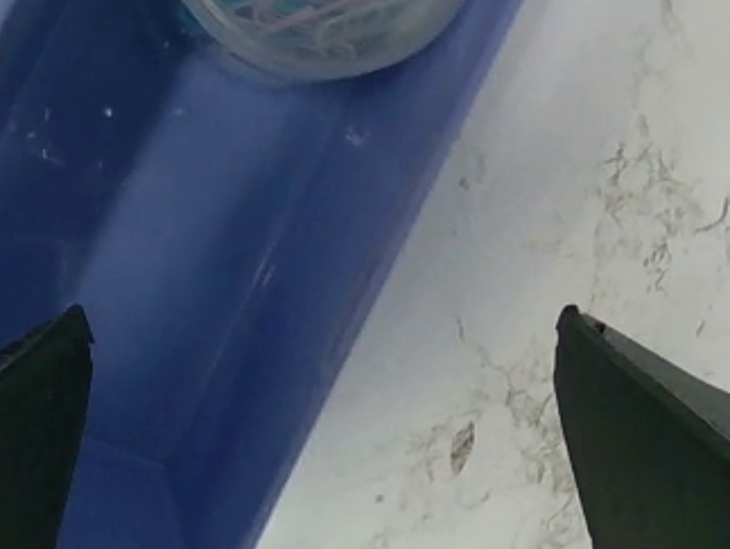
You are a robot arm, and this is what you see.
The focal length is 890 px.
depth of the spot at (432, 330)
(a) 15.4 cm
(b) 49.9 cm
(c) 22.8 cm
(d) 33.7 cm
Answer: c
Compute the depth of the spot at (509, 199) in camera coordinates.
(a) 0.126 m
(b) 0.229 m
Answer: b
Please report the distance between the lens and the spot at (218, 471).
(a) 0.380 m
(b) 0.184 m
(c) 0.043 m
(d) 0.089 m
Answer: b
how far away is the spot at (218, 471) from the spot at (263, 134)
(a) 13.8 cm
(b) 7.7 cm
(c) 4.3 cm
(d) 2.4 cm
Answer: b
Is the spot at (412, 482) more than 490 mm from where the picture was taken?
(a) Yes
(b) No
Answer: b
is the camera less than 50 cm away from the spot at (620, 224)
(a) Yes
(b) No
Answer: a
